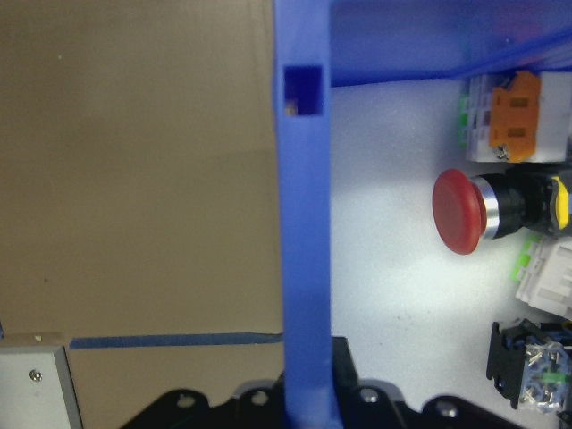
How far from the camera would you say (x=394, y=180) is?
270mm

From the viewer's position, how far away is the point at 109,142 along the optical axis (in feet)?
1.01

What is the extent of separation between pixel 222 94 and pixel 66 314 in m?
0.22

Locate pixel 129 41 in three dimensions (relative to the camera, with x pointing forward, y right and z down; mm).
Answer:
(292, -114, -122)

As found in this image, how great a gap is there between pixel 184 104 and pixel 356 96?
123 millimetres

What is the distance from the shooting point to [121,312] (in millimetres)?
333

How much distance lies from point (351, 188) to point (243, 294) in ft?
0.39

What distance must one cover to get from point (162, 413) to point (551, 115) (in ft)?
0.75

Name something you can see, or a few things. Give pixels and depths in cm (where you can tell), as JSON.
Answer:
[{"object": "red push-button", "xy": [464, 212]}, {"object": "orange-topped block", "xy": [515, 116], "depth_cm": 22.1}]

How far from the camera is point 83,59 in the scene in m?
0.30

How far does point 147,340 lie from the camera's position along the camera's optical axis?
0.34 metres

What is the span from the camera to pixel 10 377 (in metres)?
0.35

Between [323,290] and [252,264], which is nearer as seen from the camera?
[323,290]

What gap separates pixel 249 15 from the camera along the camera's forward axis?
0.28m

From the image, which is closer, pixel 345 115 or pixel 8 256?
pixel 345 115

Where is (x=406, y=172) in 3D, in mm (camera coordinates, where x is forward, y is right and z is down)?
(268, 75, -27)

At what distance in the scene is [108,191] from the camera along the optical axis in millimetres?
315

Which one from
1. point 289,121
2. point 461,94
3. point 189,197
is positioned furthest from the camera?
point 189,197
